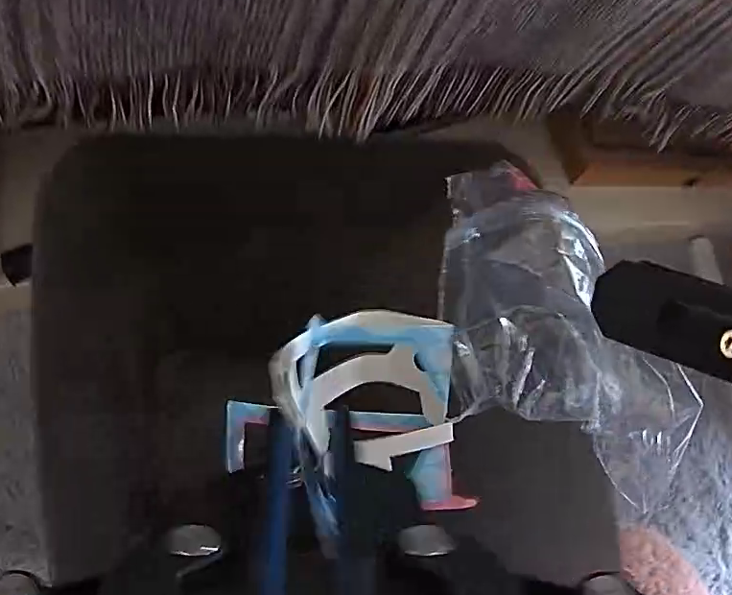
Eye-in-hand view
Q: Say how far pixel x=680, y=238 is from pixel x=436, y=19. Answer in centimetres. Round it. Reply in plain English.
A: 54 centimetres
Q: Is pixel x=425, y=130 nearer the camera than pixel x=402, y=48 is? (Y/N)
A: N
Q: How far is pixel x=402, y=48 away from pixel x=99, y=89 in centimetres? Round it. Reply in plain English.
A: That's roughly 10 centimetres.
Q: Camera-to-pixel x=494, y=438 range in centimetres? Round it. Reply in plain English.
A: The camera is 20 centimetres from pixel x=494, y=438.
